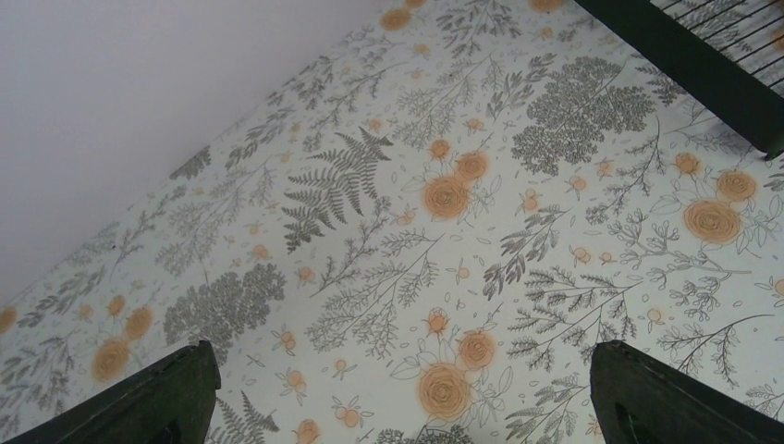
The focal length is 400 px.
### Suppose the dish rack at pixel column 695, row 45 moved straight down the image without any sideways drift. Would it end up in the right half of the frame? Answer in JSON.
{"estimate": "yes"}

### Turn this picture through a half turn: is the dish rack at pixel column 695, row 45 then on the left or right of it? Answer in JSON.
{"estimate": "left"}

